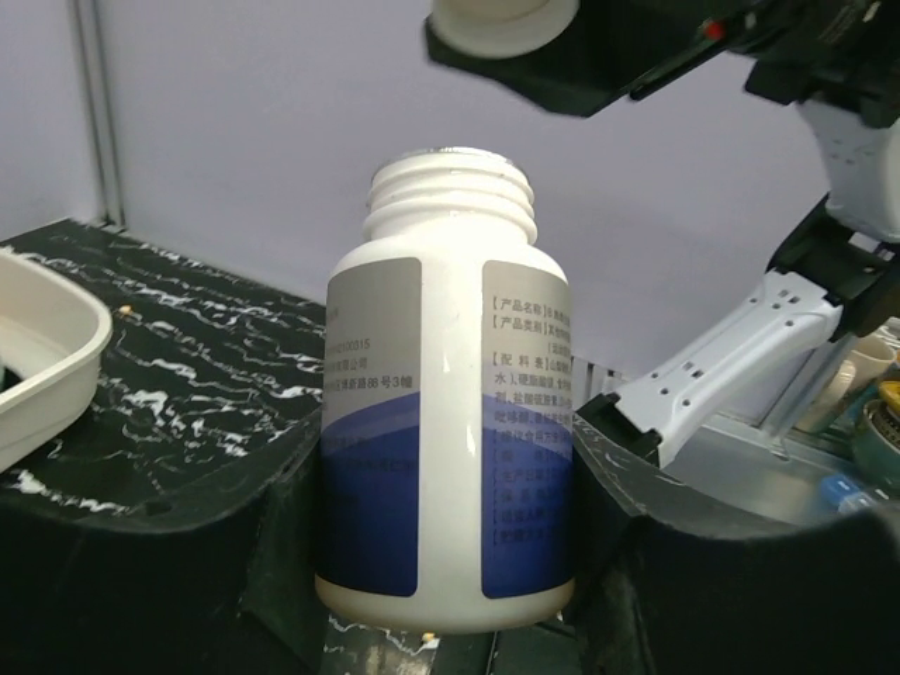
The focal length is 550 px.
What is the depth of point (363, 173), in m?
0.718
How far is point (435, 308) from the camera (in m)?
0.091
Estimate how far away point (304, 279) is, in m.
0.805
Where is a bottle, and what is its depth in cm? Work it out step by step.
Location: (449, 421)
Opposite edges: (444, 148), (444, 633)
Size in pixels = 633 - 148 = 485 px
Real size: about 8.4 cm
Distance from the camera = focal length * real size / size in pixels = 550 * 8.4 / 485 = 9.5 cm
